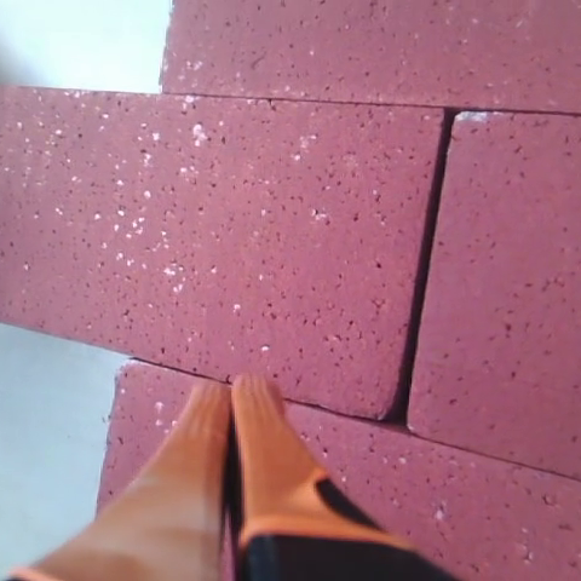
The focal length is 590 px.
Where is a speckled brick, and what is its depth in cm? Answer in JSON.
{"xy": [519, 372], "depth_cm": 20.4}
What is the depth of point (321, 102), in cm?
23.7
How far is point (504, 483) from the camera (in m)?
0.20
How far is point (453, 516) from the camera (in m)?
0.21
